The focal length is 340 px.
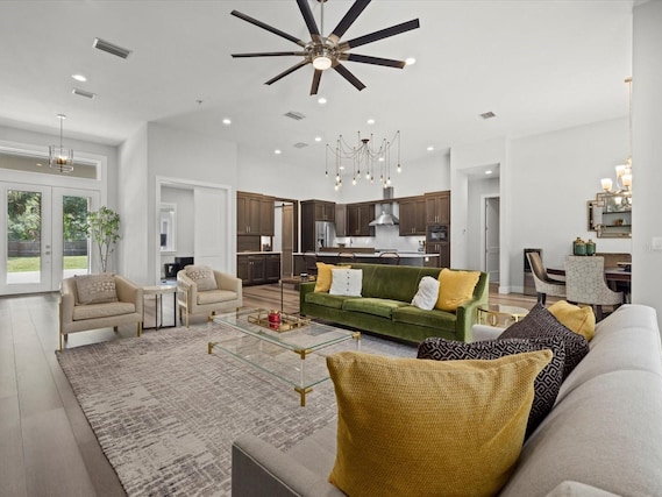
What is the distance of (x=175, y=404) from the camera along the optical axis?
2366mm

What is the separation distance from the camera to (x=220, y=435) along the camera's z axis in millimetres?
2015

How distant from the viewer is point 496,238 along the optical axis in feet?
30.1

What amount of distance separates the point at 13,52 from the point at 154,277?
3806 millimetres

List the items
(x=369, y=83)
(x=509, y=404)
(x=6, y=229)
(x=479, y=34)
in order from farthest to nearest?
(x=6, y=229) > (x=369, y=83) > (x=479, y=34) > (x=509, y=404)

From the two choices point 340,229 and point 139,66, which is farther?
point 340,229

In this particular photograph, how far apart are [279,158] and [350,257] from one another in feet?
11.7

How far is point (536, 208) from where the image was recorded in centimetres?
723

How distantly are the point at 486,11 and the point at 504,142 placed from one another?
447 centimetres

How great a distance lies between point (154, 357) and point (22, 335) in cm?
209

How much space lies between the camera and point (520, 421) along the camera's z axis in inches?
30.0

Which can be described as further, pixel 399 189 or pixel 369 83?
pixel 399 189

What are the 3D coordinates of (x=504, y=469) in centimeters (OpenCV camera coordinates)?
(36, 47, 74)

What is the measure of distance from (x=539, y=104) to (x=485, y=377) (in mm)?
6344

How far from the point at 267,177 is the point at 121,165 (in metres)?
3.38

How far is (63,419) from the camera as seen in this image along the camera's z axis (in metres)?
2.16

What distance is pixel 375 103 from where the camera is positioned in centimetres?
549

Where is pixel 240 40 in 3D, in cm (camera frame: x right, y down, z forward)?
(-102, -233, 376)

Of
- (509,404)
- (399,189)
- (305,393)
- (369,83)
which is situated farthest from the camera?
(399,189)

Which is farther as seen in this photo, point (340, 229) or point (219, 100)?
point (340, 229)

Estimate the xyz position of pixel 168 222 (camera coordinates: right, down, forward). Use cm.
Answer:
(-468, -74, 954)

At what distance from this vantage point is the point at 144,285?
20.5 ft

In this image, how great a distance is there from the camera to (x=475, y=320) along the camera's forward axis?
11.2ft
